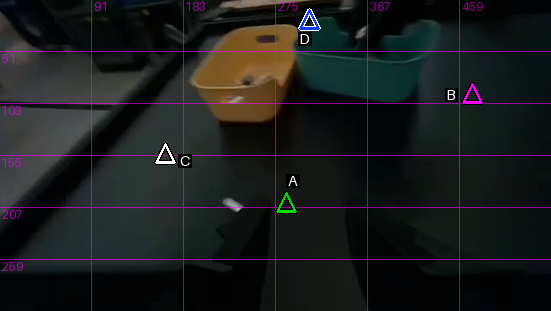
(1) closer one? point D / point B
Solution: Point B.
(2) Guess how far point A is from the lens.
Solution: 10.3 in.
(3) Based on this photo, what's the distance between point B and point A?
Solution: 9.7 in.
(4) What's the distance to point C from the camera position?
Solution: 13.6 in.
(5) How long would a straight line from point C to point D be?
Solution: 14.3 in.
